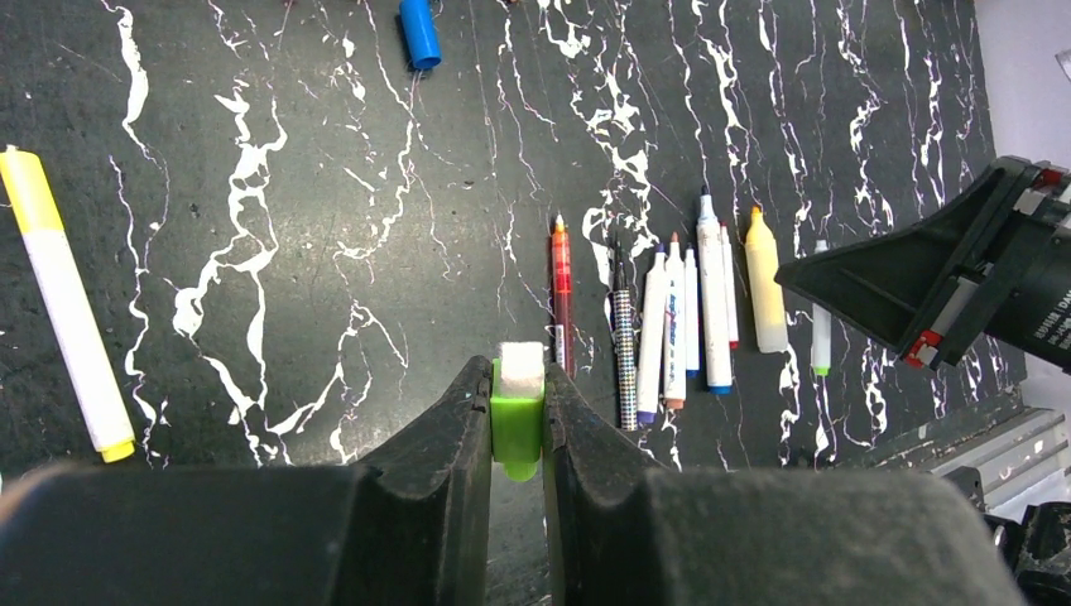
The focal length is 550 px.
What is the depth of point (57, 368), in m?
0.211
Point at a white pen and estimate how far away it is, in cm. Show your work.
Position in the image: (656, 277)
Endpoints: (644, 423), (659, 245)
Span in the image = sqrt((659 - 644)^2 + (423 - 245)^2) = 179 px
Actual span ≈ 11.2 cm
Depth = focal length * actual span / span in the image = 550 * 11.2 / 179 = 34.4 cm
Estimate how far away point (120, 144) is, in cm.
22.3
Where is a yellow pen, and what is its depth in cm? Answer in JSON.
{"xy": [87, 362], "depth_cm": 21.0}
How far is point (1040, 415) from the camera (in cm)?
58.3
